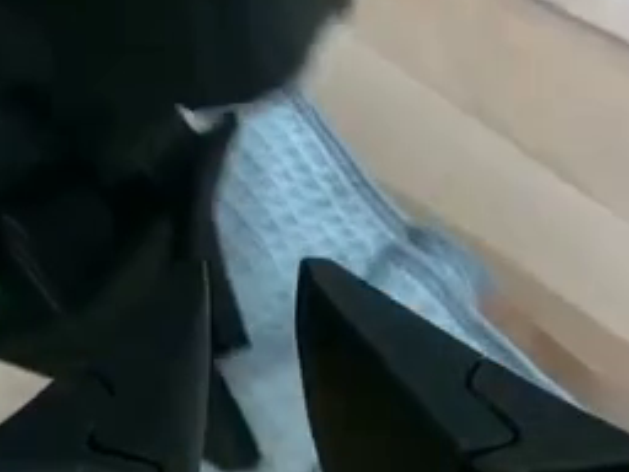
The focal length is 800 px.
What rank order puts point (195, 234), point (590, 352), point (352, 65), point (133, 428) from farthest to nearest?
point (352, 65), point (590, 352), point (195, 234), point (133, 428)

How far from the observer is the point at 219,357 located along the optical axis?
187 mm

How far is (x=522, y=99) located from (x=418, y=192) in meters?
0.051

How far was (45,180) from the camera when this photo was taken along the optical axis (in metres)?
0.144

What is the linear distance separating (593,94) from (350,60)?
9.1cm

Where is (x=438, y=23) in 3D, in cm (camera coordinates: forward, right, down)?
(32.3, 4.8, -8.5)

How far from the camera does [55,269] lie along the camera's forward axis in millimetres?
143

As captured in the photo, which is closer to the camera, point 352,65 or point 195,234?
point 195,234

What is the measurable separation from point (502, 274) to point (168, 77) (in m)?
0.173

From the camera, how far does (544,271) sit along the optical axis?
0.899 feet

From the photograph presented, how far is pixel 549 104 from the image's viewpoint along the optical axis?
0.297 metres

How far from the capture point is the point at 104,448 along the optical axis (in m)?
0.060

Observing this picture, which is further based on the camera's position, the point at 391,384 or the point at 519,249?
the point at 519,249

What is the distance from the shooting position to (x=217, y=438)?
0.620ft

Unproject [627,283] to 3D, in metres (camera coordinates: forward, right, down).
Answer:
(0.267, 0.095, 0.014)

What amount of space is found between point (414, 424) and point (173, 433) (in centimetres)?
2.1

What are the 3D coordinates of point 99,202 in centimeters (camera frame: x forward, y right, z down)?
(15.4, -4.2, -0.7)

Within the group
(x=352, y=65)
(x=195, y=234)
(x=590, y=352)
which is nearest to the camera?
(x=195, y=234)

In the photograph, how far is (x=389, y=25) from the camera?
12.92 inches

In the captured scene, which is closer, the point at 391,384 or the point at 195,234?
the point at 391,384

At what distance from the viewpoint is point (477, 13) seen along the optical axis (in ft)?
1.049

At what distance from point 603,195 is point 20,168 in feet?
0.662
